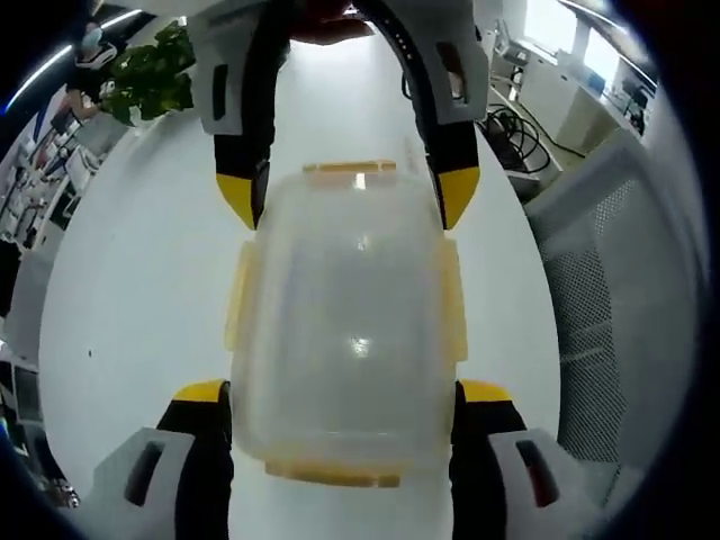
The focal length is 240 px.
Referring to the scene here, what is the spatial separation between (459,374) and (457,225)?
13.2 centimetres

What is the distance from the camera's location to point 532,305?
6.70 inches

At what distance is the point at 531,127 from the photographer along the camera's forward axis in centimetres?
31.2

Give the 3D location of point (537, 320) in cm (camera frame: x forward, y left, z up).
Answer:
(16.5, -16.5, -4.2)

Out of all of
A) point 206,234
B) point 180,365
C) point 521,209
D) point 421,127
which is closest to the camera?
point 421,127

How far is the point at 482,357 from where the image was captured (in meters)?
0.161

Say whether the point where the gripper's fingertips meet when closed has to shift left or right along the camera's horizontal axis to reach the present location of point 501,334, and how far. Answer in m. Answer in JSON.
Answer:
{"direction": "right", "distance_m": 0.124}

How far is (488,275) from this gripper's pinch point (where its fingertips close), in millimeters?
144

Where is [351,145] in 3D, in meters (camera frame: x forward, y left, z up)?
(0.262, 0.003, 0.155)

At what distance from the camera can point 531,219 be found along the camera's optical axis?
0.680ft

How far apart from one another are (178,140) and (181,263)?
36.1 centimetres

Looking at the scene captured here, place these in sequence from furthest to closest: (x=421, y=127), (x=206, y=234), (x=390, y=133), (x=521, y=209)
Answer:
1. (x=390, y=133)
2. (x=206, y=234)
3. (x=521, y=209)
4. (x=421, y=127)

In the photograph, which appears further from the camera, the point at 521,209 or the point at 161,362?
the point at 521,209

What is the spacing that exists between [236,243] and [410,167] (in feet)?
0.661

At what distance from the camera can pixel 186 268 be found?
21.6 cm

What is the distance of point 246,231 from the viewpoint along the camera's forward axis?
225 mm

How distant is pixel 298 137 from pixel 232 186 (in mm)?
222

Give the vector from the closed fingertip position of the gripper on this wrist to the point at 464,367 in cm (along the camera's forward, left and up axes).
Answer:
(3.6, -8.8, -2.2)

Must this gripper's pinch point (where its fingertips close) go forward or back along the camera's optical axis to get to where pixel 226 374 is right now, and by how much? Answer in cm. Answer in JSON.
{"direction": "forward", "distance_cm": 4.7}

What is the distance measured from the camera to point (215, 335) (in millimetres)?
185

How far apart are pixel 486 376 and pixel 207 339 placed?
0.797ft

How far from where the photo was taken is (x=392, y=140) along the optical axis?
0.261 meters

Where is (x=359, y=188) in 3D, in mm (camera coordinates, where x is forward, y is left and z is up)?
(165, -4, 61)

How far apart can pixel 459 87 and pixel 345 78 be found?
441mm

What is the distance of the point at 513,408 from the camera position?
0.068 meters

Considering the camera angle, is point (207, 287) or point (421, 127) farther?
point (207, 287)

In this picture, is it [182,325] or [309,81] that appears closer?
[182,325]
